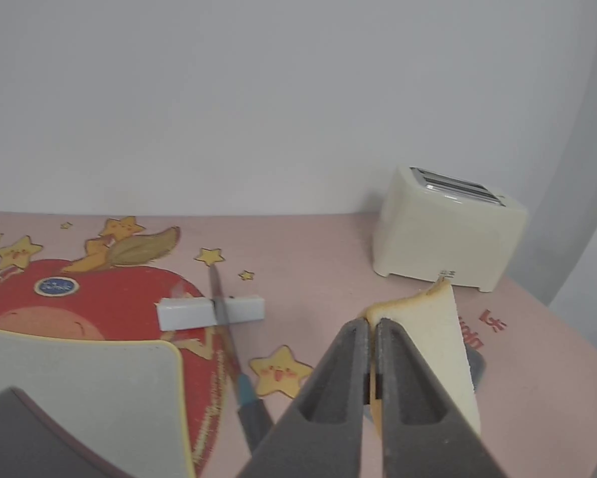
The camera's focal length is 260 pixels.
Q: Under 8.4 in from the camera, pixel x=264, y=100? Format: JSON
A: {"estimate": false}
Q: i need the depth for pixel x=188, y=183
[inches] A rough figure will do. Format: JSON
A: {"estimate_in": 18}
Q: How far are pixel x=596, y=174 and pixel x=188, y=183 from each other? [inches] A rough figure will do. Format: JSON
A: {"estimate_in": 58}
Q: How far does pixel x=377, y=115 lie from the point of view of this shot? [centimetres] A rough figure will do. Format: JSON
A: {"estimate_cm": 46}
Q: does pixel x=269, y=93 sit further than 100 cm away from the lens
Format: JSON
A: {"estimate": false}
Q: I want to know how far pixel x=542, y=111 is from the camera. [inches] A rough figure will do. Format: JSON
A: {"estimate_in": 22}
